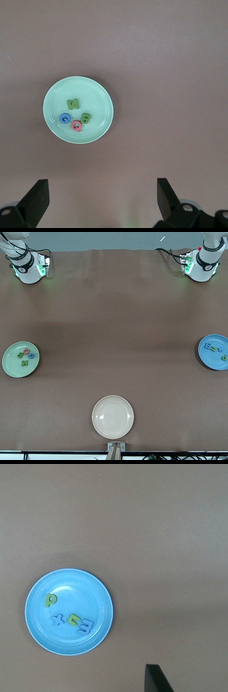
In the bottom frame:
I need the width of the blue plate at (x=95, y=592).
=> Approx. 7.9 inches
